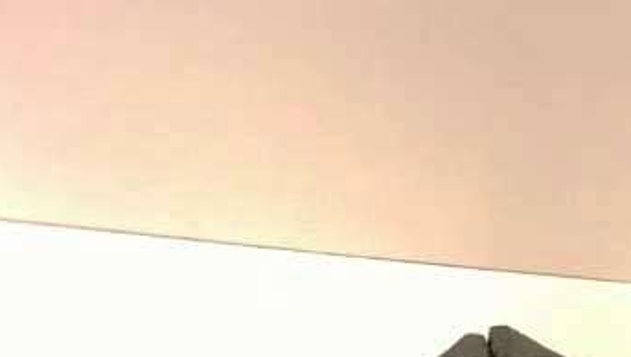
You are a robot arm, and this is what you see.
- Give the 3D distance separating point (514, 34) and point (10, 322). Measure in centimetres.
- approx. 36.3 centimetres
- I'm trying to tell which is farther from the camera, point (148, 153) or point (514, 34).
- point (148, 153)
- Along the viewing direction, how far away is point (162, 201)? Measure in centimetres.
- approx. 58.6 centimetres
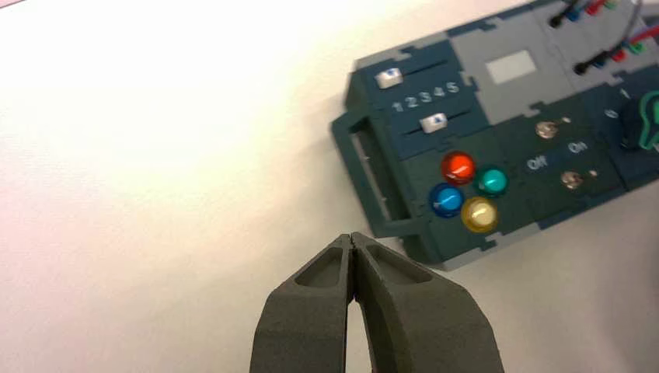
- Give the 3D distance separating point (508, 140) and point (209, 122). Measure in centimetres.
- approx. 33.0 centimetres
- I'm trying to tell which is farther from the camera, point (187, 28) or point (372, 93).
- point (187, 28)
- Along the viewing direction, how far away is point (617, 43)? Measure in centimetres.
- approx. 35.4 centimetres
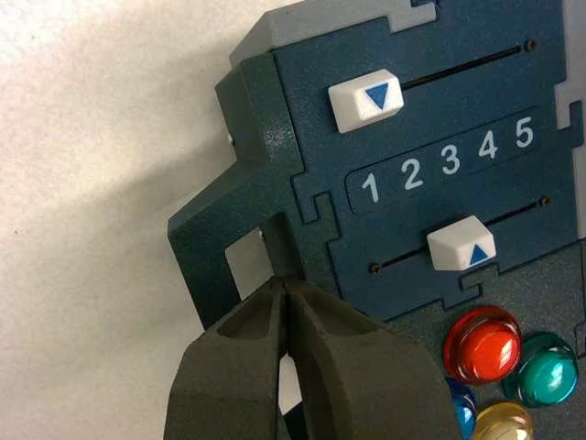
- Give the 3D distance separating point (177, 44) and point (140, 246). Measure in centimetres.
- approx. 10.3 centimetres
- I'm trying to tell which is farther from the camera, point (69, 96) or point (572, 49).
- point (69, 96)
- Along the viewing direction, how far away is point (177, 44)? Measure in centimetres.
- approx. 18.7 centimetres
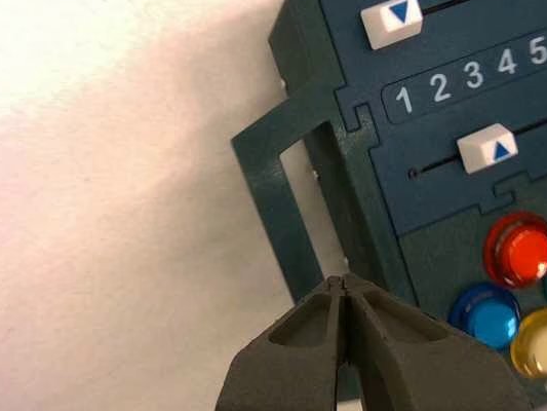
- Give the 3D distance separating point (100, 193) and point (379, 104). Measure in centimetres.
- approx. 15.7 centimetres
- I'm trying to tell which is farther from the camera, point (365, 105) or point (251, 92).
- point (251, 92)
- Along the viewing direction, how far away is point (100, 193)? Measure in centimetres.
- approx. 24.7 centimetres
